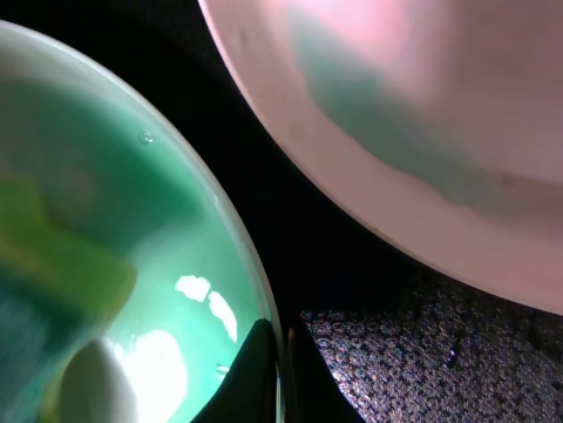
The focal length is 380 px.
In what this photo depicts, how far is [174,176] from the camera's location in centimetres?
10.1

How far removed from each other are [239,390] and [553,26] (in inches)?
3.83

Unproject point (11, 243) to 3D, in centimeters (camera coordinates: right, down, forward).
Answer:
(-8.6, 1.0, 11.8)

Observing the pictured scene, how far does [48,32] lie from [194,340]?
0.100 m

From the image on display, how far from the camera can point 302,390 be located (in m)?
0.062

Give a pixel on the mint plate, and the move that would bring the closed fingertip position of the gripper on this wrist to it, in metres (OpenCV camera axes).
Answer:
(77, 176), offset (-0.057, -0.045, 0.014)

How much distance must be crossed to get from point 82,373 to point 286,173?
0.300 feet

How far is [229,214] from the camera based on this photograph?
3.96 inches

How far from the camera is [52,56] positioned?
101 millimetres

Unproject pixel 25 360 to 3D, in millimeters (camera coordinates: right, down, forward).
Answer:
(-86, 49, 124)

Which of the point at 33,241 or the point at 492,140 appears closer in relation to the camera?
the point at 492,140

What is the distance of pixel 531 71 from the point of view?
0.084 meters

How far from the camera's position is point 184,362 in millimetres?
110

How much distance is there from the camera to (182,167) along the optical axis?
0.327 ft

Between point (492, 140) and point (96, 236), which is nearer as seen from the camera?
point (492, 140)

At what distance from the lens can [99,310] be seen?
0.377ft
